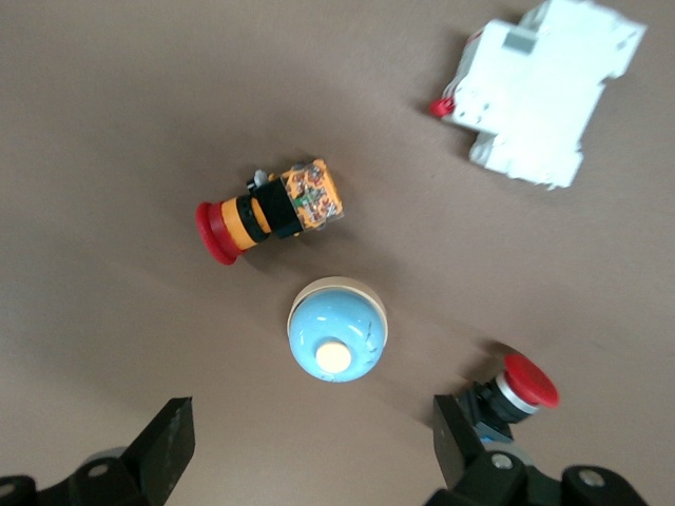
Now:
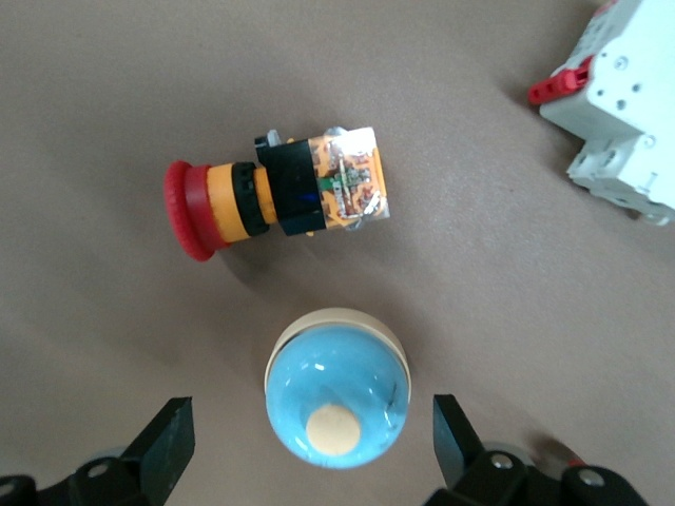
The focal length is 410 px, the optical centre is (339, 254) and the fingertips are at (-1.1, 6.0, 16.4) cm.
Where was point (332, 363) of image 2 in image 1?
[328, 315]
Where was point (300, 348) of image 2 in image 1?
[306, 308]
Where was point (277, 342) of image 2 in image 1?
[292, 305]
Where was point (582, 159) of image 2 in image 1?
[474, 148]
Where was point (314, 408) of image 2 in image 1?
[320, 345]
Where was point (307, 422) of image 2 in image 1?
[316, 354]
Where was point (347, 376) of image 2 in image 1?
[338, 322]
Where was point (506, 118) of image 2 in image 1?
[419, 125]
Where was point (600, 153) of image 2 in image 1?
[481, 145]
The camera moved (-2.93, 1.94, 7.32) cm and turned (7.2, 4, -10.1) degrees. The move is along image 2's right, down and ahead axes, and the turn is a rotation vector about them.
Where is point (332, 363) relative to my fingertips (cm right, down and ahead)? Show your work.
Match in image 1: (328, 315)
Lens distortion: small
Without the rotation = (328, 315) rotated by (-7.2, -4, 10.1) degrees = (283, 364)
Shift in x = 283 − 332 = -49 px
Pixels from centre = 283 − 339 = -56 px
Depth = (focal length × move right − pixels from centre × move ahead) / shift = (410 × (-2.93) − (-56) × 7.32) / (-49) = (-1201.3 − (-409.92)) / (-49) = -791.38 / (-49) = 16.2 cm
Right of the camera = (x − centre x) × depth / focal length = (332 − 339) × 16.2 / 410 = -0.3 cm
Down from the camera = (y − centre y) × depth / focal length = (363 − 254) × 16.2 / 410 = 4.3 cm
From the fingertips = (right, down, depth) − fingertips = (-0.3, 4.3, 16.2) − (-1.1, 6.0, 16.4) = (0.8, -1.7, -0.2) cm
Between the fingers? maybe
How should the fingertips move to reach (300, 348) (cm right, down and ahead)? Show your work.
Match in image 1: (306, 308)
Lens distortion: small
Without the rotation = (306, 308) rotated by (-7.2, -4, 10.1) degrees = (262, 353)
Shift in x = 262 − 300 = -38 px
Pixels from centre = 262 − 339 = -77 px
Depth = (focal length × move right − pixels from centre × move ahead) / shift = (410 × (-2.93) − (-77) × 7.32) / (-38) = (-1201.3 − (-563.64)) / (-38) = -637.66 / (-38) = 16.8 cm
Right of the camera = (x − centre x) × depth / focal length = (300 − 339) × 16.8 / 410 = -1.6 cm
Down from the camera = (y − centre y) × depth / focal length = (348 − 254) × 16.8 / 410 = 3.9 cm
From the fingertips = (right, down, depth) − fingertips = (-1.6, 3.9, 16.8) − (-1.1, 6.0, 16.4) = (-0.5, -2.1, 0.4) cm
Between the fingers? no
